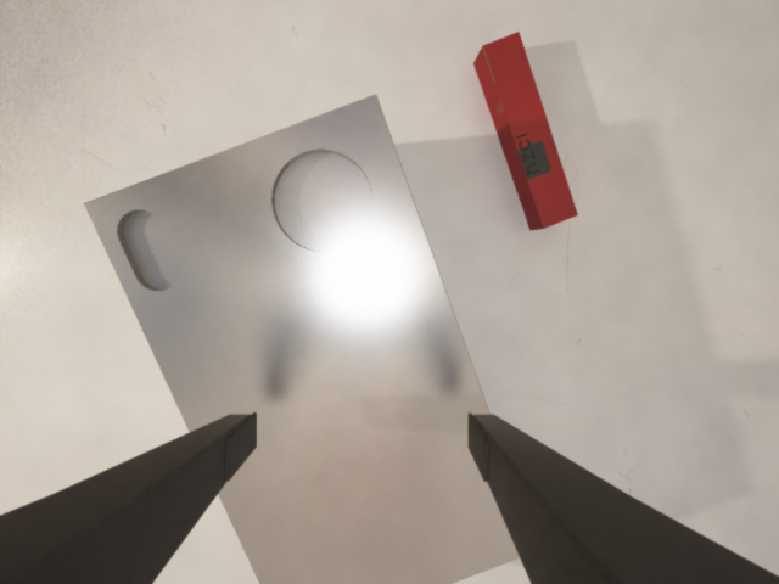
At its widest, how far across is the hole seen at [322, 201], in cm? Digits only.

3.9

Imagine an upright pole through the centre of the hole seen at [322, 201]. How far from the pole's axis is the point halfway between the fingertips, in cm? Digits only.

8.3

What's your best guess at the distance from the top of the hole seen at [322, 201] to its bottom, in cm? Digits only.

0.5

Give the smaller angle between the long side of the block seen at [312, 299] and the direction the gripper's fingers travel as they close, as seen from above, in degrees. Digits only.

70

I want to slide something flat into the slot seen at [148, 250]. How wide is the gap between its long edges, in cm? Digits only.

1.7

